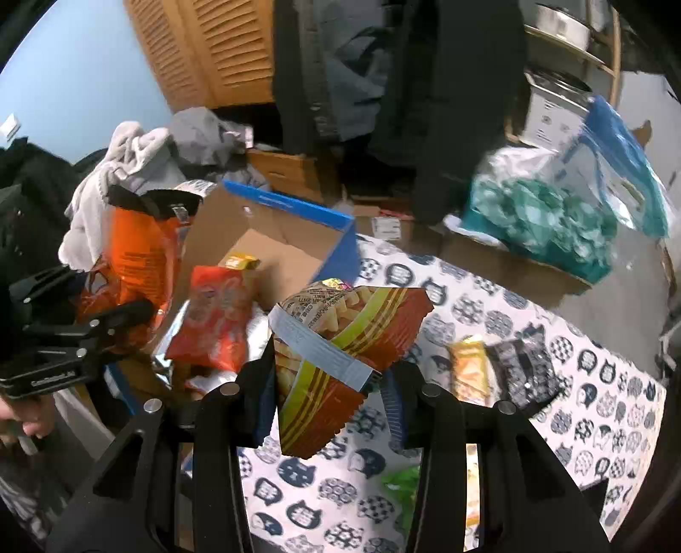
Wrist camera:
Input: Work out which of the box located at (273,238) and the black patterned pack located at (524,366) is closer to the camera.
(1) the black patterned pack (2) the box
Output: (1) the black patterned pack
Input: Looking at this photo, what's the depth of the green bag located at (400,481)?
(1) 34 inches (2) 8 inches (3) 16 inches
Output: (2) 8 inches
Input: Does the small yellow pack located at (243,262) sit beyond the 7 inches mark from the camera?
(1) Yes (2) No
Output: (1) Yes
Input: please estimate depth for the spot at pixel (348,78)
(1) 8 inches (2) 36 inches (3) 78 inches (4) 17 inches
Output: (4) 17 inches
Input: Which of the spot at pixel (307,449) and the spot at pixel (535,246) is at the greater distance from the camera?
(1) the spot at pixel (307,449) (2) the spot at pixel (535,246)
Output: (2) the spot at pixel (535,246)
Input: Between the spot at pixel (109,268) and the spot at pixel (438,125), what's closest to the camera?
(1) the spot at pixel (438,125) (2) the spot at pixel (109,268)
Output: (2) the spot at pixel (109,268)
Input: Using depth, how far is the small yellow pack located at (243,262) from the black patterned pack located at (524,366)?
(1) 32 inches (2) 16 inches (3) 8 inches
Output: (2) 16 inches
